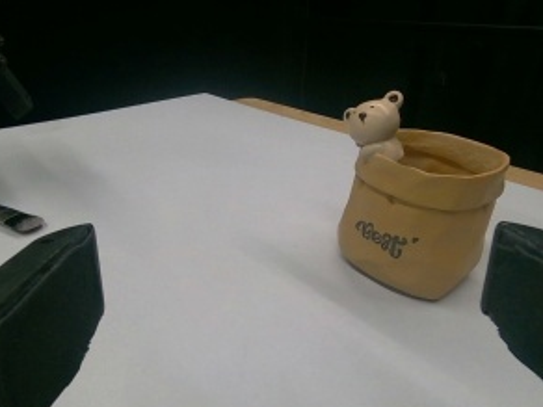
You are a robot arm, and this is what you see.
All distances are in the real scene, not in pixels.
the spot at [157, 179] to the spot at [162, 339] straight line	21.1 centimetres.
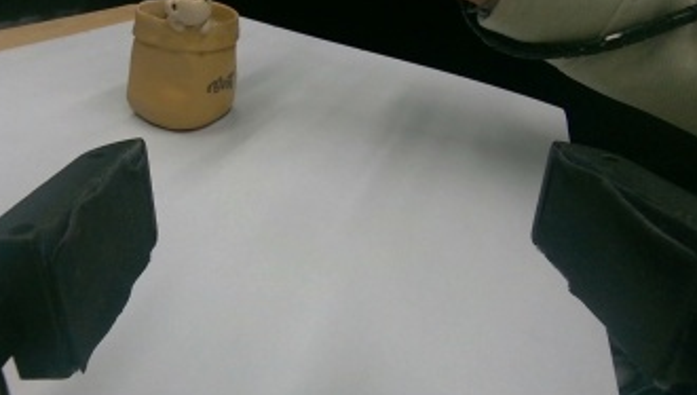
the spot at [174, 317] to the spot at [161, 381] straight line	3.1 centimetres.
